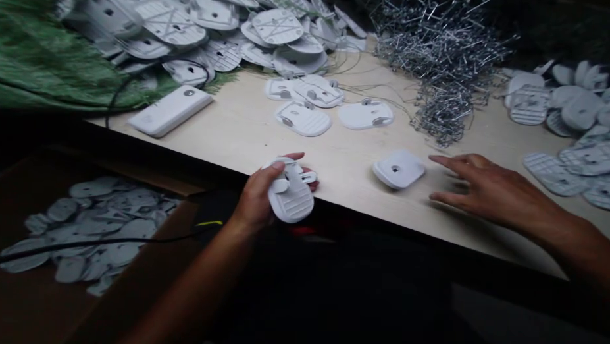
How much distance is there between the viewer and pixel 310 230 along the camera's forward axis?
961mm

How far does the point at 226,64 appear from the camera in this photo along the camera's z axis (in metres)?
0.466

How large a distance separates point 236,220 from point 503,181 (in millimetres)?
341

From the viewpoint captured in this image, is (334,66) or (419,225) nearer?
(419,225)

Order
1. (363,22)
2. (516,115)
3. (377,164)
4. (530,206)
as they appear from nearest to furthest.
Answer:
(530,206) → (377,164) → (516,115) → (363,22)

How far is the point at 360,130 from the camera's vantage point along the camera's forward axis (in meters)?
0.421

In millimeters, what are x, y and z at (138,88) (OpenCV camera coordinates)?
(-328, -222, 438)

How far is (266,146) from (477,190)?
1.184ft

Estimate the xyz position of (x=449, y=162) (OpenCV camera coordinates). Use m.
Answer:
(0.218, -0.018, 0.290)

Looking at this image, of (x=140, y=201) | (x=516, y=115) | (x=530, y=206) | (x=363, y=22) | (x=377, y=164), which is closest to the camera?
(x=530, y=206)

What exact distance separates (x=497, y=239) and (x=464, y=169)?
213 mm

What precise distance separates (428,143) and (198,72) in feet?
1.783

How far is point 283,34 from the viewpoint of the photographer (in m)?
0.383

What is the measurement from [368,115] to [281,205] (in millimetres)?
304

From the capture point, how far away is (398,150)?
39.9 centimetres

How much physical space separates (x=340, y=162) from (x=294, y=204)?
14.5cm

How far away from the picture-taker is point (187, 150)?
0.436 metres

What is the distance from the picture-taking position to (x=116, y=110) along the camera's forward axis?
17.14 inches

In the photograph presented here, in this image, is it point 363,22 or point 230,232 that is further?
point 363,22

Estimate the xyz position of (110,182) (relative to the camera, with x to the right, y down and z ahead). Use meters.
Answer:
(-0.833, 0.046, 1.060)

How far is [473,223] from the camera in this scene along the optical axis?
1.179ft

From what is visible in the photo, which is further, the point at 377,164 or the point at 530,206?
the point at 377,164

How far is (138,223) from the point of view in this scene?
3.269 feet
